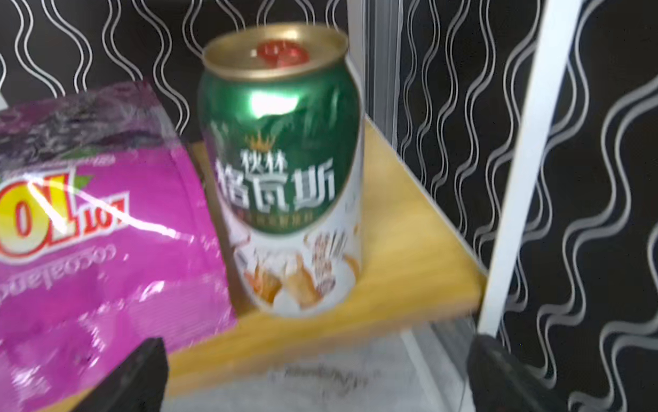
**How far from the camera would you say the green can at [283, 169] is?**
12.2 centimeters or so.

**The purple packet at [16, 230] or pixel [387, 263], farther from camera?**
It would be pixel [387, 263].

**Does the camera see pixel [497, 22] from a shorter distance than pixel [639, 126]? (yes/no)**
no

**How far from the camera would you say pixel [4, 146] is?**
16.6 centimeters.

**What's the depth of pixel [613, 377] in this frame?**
About 24.7 centimeters.

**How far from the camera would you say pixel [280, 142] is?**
The camera is 11.6 centimeters from pixel [280, 142].

